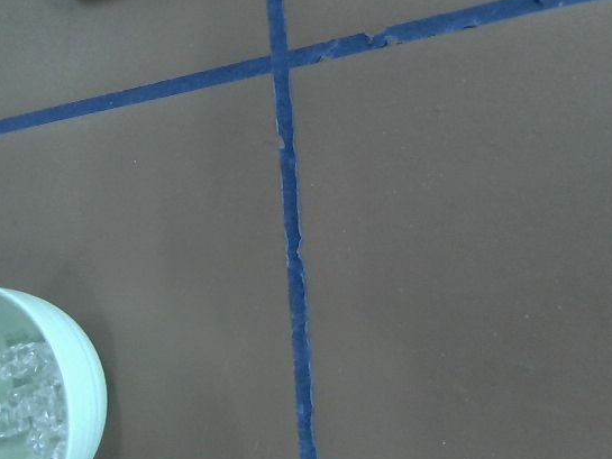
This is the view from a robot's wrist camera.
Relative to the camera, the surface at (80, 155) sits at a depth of 33.2 centimetres.
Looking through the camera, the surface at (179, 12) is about 31.1 centimetres away.
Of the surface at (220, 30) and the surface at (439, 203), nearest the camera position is the surface at (439, 203).
